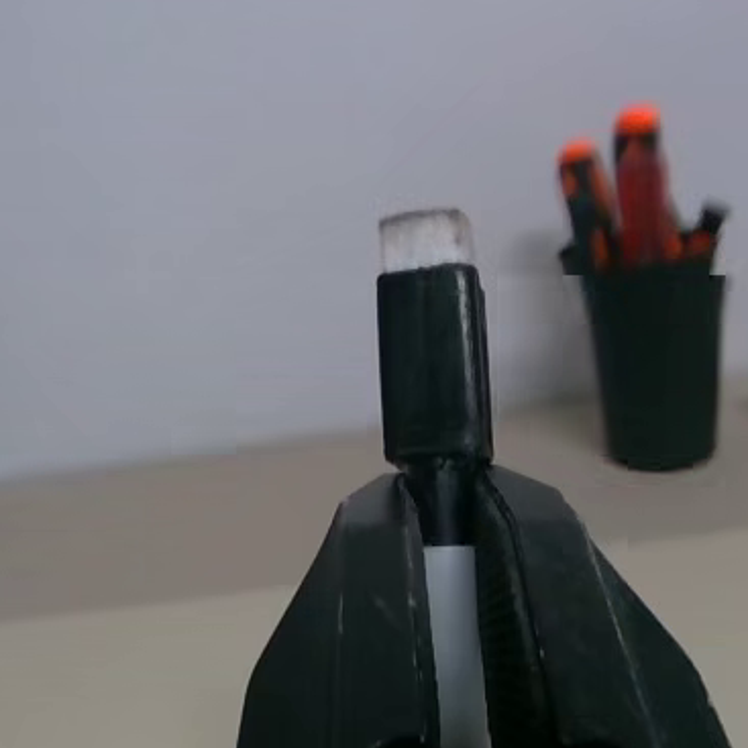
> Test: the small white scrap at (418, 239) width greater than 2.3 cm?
no
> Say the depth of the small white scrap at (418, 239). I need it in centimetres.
11.4 cm
